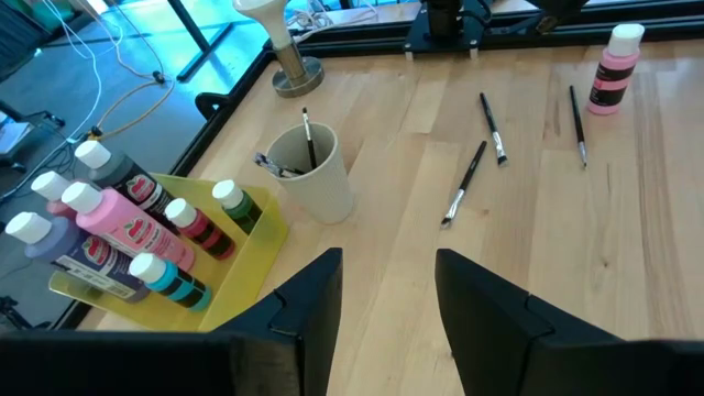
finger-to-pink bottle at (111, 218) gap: 15 inches
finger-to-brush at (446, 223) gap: 12 inches
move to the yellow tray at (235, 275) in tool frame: left by 5 inches, down by 6 inches and forward by 9 inches
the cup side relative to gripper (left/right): left
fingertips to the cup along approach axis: 10 inches
